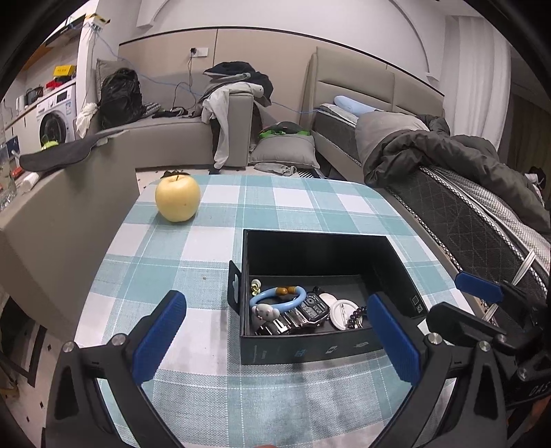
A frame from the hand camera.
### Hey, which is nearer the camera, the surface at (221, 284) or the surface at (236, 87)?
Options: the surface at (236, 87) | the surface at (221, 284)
the surface at (221, 284)

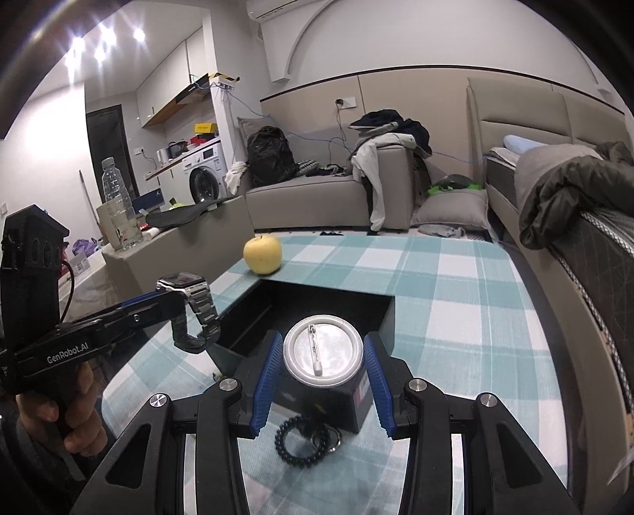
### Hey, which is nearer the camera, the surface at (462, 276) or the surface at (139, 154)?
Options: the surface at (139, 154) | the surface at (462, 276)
the surface at (462, 276)

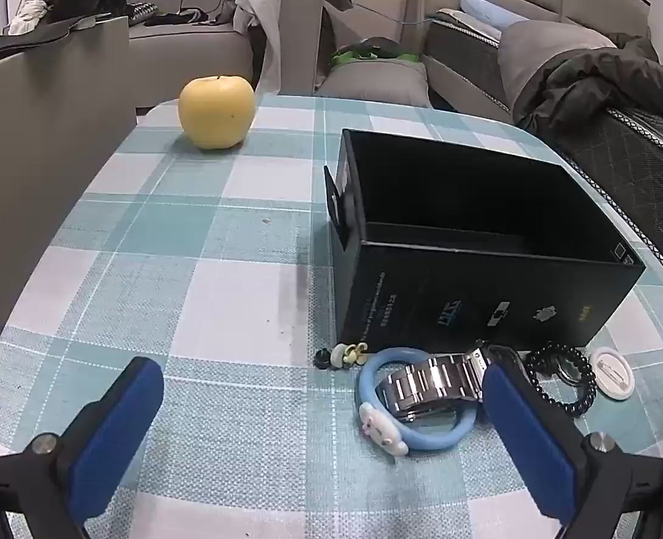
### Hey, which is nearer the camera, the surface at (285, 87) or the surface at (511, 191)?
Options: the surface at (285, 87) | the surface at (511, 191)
the surface at (511, 191)

